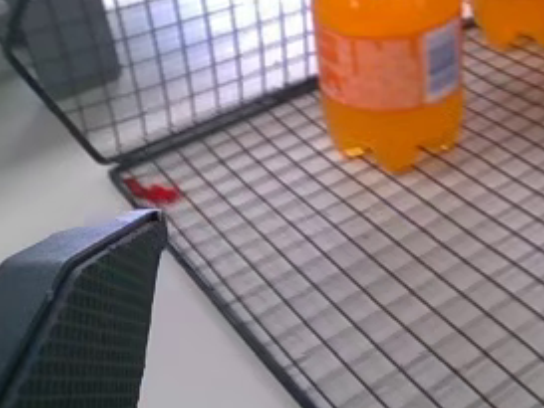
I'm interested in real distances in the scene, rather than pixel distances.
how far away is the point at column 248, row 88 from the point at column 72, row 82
0.100 meters

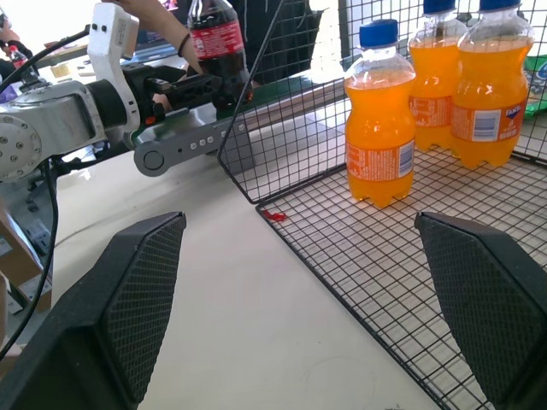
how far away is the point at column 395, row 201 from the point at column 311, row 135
0.178 meters

